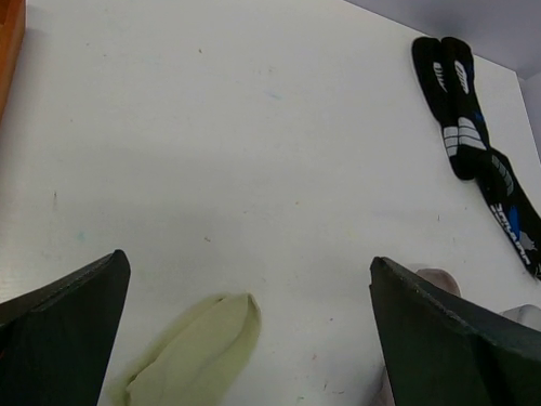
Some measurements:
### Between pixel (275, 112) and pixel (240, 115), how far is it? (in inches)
1.7 in

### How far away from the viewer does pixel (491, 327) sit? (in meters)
0.085 m

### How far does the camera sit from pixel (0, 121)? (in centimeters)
31.2 cm

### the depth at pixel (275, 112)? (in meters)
0.455 m

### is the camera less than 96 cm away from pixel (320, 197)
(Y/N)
Y

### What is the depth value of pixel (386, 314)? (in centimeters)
13.1 cm

